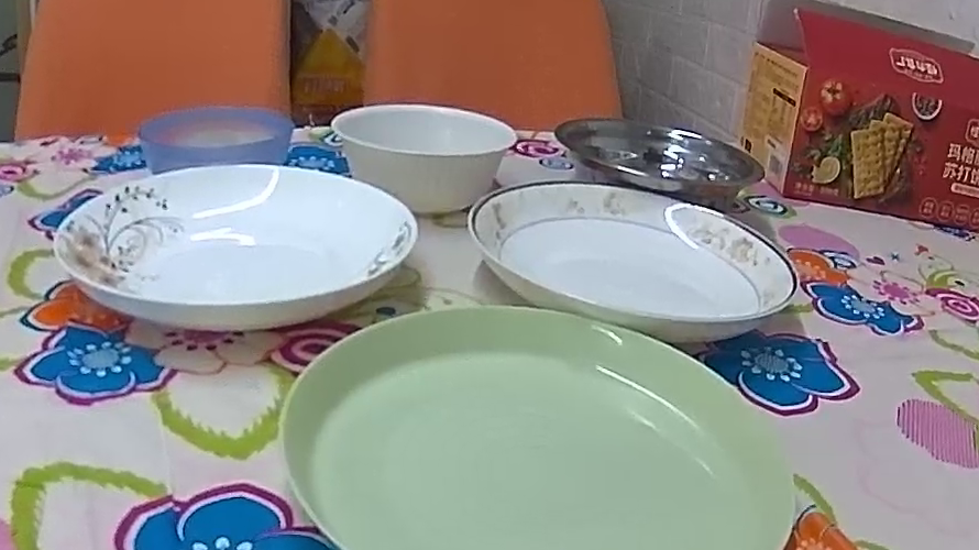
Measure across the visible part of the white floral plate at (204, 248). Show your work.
True size ~ 17.4 cm
Edge pixels: (55, 246), (413, 246)
Size in the image = 413 - 55 = 358 px
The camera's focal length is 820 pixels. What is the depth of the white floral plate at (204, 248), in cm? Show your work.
Distance from the camera = focal length * true size / size in the image = 820 * 17.4 / 358 = 39.9 cm
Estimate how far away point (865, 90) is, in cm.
53.2
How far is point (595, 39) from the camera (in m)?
1.07
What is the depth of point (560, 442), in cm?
30.5
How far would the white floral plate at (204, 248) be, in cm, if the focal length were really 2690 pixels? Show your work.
Distance from the camera = focal length * true size / size in the image = 2690 * 17.4 / 358 = 130.7 cm
